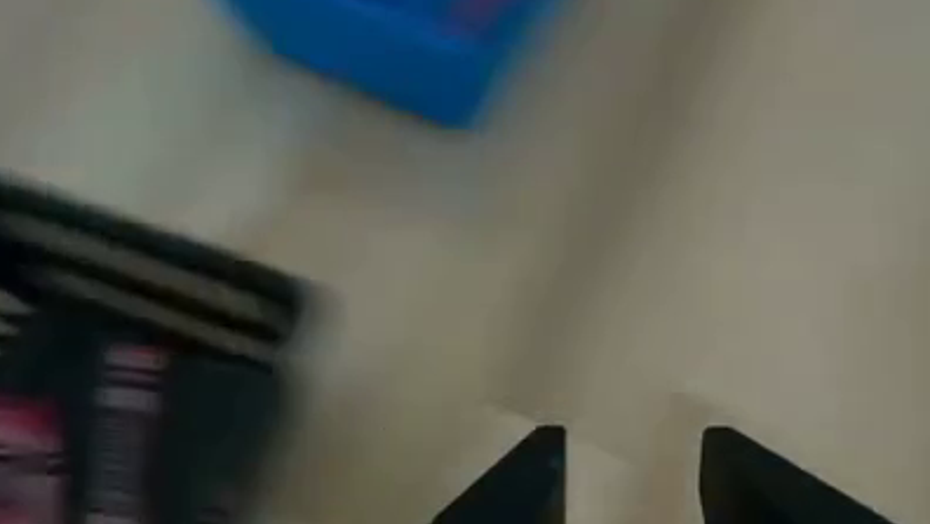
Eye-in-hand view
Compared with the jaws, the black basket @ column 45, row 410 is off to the left.
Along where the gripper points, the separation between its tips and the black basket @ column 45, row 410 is 9.4 cm.
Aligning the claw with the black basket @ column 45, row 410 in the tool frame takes 16.0 cm to the left and 3.7 cm down.
